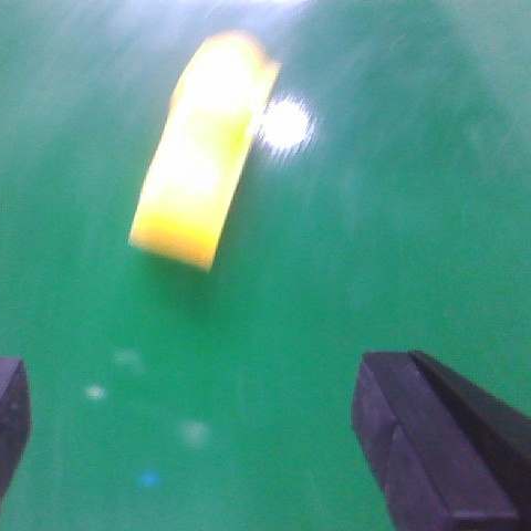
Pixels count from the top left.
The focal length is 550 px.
need width of the yellow block located at (222,89)
(A) 1.2 inches
(B) 0.6 inches
A
Tell me the actual length of the yellow block located at (222,89).
(A) 4.1 inches
(B) 2.5 inches
A
